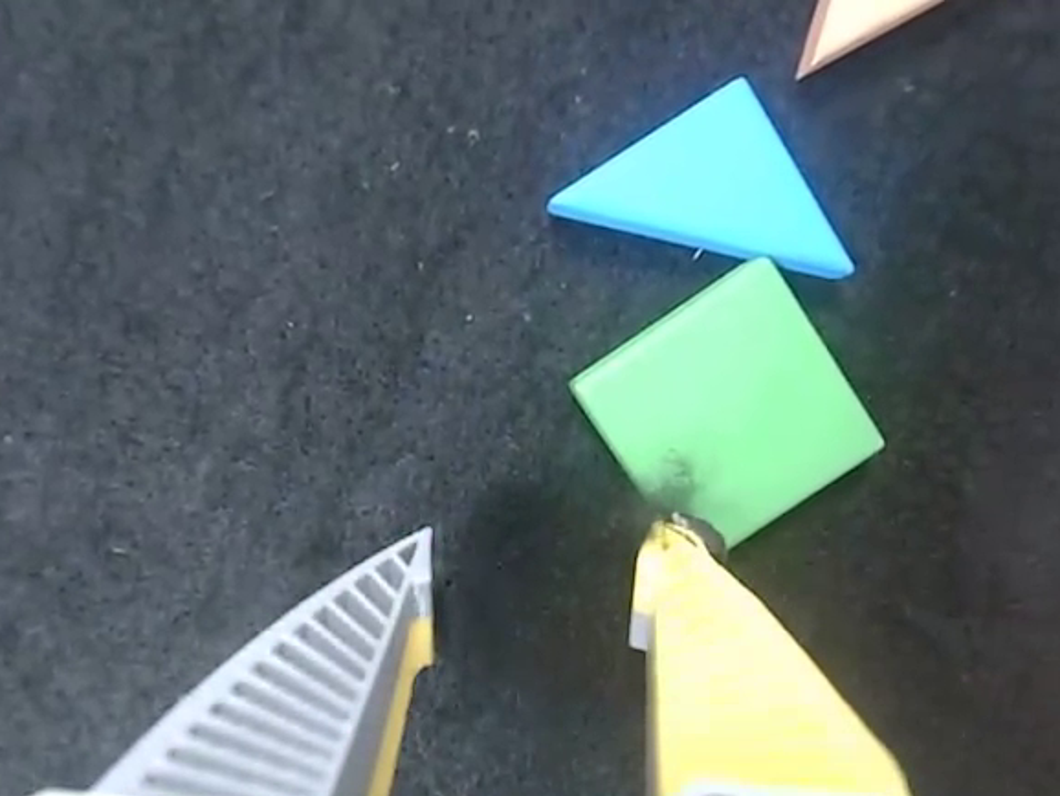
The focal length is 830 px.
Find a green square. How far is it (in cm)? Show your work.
Pixel: (727, 408)
Edges: (632, 476), (824, 348)
Size in pixels = √((824 - 632)² + (476 - 348)²) = 231 px
Actual size ≈ 3.5 cm
Depth = focal length × actual size / size in pixels = 830 × 3.5 / 231 = 12.6 cm
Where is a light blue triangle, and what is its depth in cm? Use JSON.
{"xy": [714, 182], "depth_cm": 12.6}
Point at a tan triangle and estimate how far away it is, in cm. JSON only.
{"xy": [844, 32], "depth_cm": 12.7}
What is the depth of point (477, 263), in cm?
13.1
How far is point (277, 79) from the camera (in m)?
0.129
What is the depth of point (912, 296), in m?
0.132
